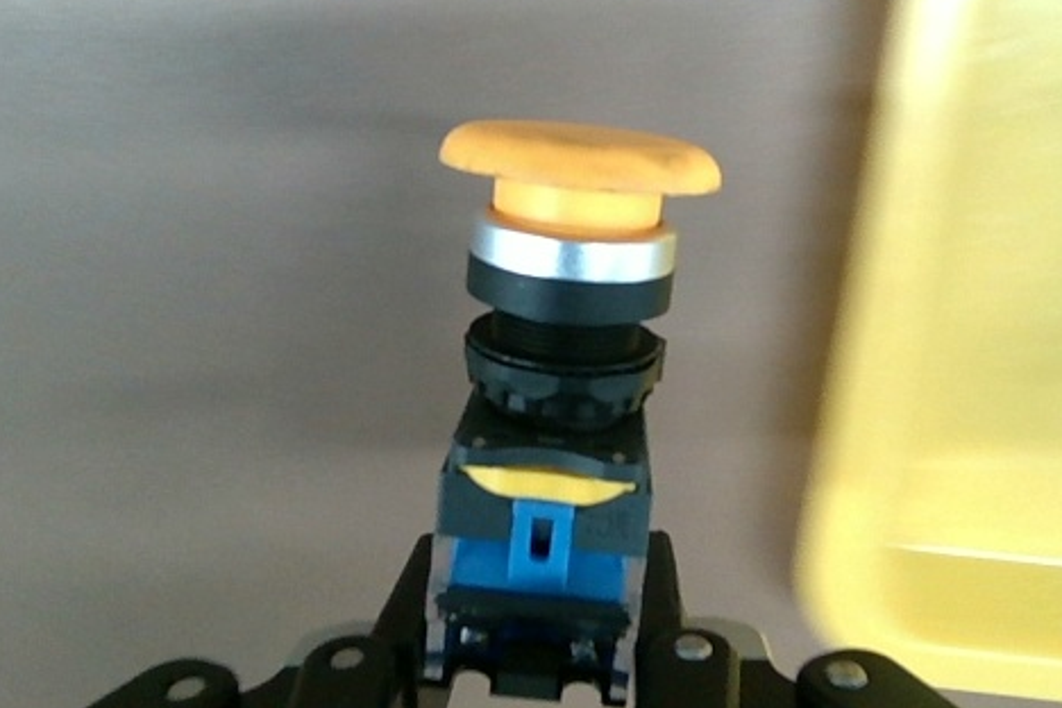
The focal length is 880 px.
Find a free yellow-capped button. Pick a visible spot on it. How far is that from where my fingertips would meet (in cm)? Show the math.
Where the fingertips would meet: at (541, 579), depth ≈ 16.4 cm
Free yellow-capped button: at (566, 178), depth ≈ 10.8 cm
Forward = object depth − fingertip depth = 10.8 − 16.4 = -5.6 cm
Right of the fingertips ≈ 0.7 cm
Down from the fingertips ≈ -7.0 cm
Distance = √(forward² + right² + down²) = √((-5.6)² + 0.7² + (-7.0)²) = 9.0 cm
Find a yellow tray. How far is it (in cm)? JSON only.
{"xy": [1051, 518], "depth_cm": 25.2}
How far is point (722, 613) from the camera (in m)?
0.267
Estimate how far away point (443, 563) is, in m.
0.121
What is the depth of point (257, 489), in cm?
26.7
